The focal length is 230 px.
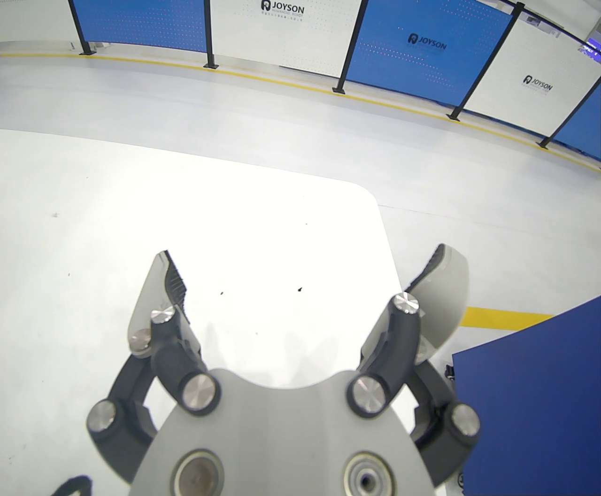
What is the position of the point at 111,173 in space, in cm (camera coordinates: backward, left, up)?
(-35.0, 28.9, 11.1)

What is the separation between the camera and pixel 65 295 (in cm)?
23.0

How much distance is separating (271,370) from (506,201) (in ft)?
7.461

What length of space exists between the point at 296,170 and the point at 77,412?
1413 mm

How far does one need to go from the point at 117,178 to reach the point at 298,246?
12.06 inches

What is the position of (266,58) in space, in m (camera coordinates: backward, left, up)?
(-2.169, 0.248, 1.861)

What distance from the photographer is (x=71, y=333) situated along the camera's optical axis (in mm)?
209

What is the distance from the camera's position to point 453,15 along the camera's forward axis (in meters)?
1.739

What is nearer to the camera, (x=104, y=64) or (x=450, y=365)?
(x=450, y=365)

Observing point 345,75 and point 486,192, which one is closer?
point 486,192

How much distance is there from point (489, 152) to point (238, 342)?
2.982 metres

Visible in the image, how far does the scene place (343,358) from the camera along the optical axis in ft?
0.773

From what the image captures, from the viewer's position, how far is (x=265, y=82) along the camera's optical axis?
86.73 inches

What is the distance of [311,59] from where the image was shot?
215.5 cm

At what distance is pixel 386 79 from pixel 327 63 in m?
0.643

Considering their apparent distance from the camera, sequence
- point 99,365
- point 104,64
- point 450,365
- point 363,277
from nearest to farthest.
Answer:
1. point 99,365
2. point 363,277
3. point 450,365
4. point 104,64

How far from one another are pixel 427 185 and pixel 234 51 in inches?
87.67

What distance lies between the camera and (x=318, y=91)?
7.461ft

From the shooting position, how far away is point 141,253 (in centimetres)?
27.6

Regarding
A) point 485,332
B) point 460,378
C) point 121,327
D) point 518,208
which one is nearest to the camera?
point 121,327

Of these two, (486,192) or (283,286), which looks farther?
(486,192)

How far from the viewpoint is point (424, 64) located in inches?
81.78

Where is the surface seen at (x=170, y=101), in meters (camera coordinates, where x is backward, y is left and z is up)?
(-1.723, 0.965, 1.124)
